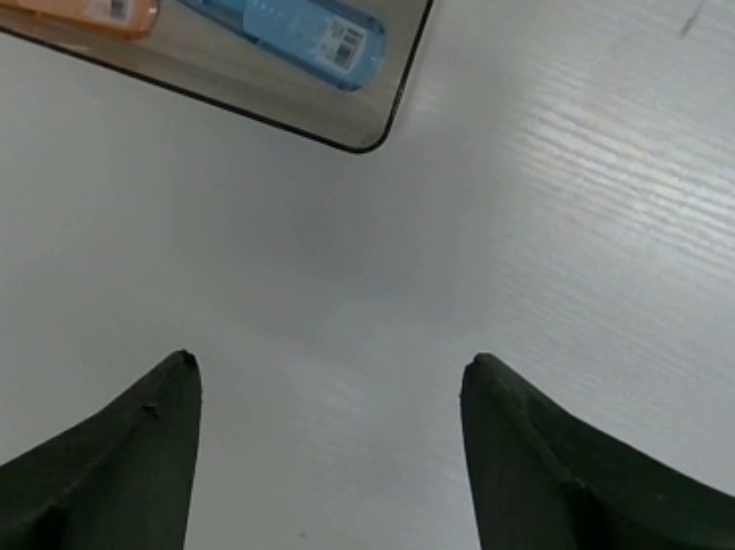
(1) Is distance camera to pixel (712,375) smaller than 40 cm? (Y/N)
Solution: Y
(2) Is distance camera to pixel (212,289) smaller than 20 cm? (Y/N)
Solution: N
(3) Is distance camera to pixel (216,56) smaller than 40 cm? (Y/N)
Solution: Y
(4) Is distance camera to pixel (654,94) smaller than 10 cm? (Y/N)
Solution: N
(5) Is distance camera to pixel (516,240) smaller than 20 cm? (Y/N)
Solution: N
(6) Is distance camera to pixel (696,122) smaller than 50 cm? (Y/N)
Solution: Y
